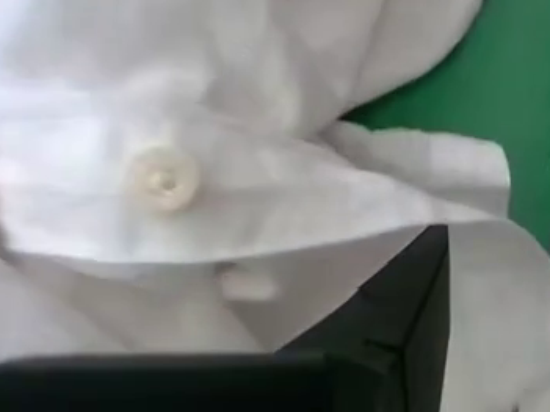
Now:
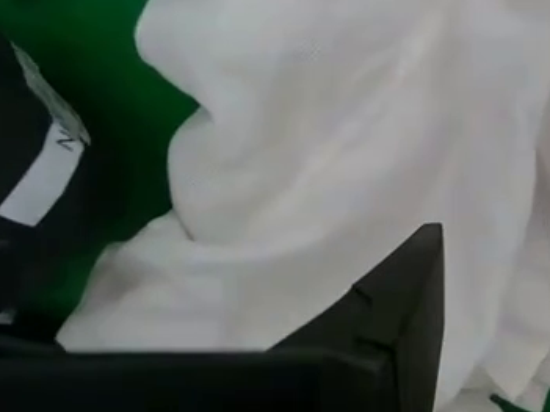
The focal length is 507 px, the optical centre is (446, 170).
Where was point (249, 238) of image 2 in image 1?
out of view
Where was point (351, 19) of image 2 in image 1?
out of view
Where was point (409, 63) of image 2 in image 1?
out of view
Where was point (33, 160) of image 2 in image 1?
out of view
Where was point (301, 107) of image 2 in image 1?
out of view
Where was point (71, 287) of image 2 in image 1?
out of view
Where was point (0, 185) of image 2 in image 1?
out of view
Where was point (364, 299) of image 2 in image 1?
on the gripper
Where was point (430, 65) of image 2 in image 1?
out of view
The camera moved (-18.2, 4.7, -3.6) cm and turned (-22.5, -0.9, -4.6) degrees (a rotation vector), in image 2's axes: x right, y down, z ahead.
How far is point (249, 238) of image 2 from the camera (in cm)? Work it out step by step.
In image 1: out of view, so can't triangulate
Depth ≈ 19.7 cm
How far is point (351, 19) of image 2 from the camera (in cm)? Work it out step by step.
In image 1: out of view, so can't triangulate
Depth ≈ 19.2 cm
